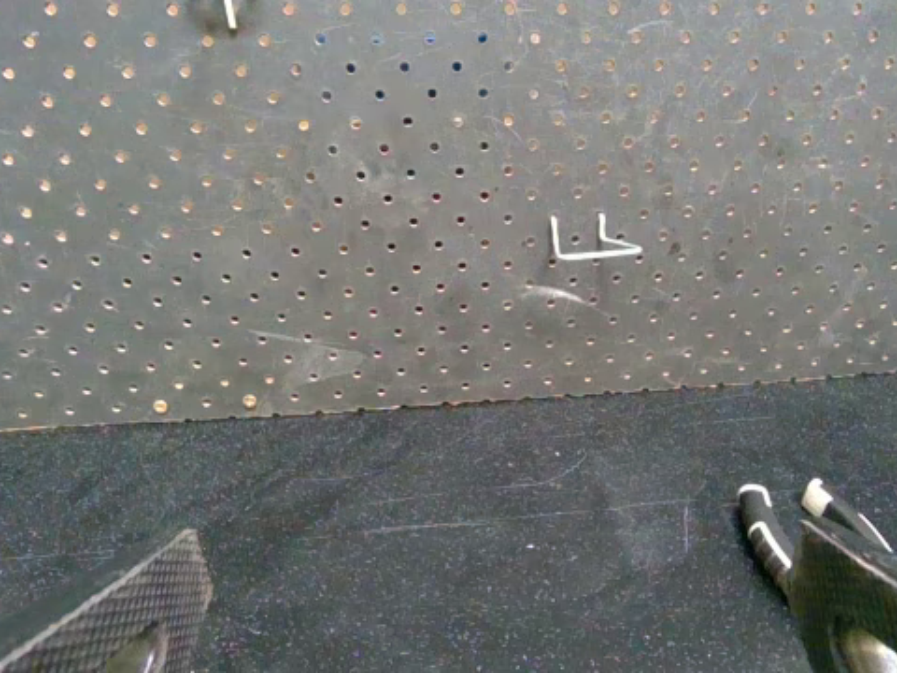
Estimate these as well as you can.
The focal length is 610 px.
Question: I need to center on the pegboard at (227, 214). Shift left or right?
Answer: Left.

